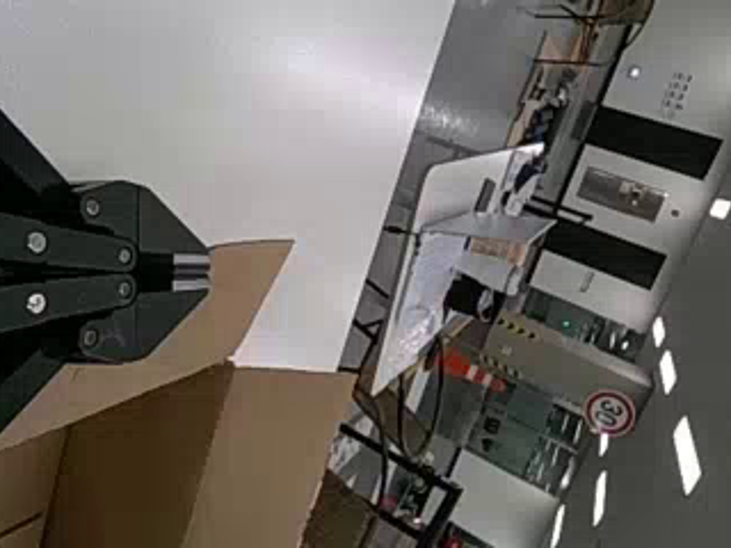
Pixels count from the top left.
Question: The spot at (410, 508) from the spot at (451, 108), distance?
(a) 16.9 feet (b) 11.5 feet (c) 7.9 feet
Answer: a

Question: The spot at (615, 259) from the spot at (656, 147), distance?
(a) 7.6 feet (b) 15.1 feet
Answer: a

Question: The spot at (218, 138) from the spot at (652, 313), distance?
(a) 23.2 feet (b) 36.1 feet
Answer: b

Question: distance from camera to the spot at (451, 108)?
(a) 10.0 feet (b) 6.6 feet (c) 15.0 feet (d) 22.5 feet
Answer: a

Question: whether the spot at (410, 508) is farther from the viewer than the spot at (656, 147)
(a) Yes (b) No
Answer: b

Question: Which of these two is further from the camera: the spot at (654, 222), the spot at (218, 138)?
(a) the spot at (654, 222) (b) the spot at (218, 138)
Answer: a

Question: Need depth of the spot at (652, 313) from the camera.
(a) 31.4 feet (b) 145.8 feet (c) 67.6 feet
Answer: a

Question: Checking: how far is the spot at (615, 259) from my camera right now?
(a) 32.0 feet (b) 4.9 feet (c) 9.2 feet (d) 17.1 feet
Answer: a

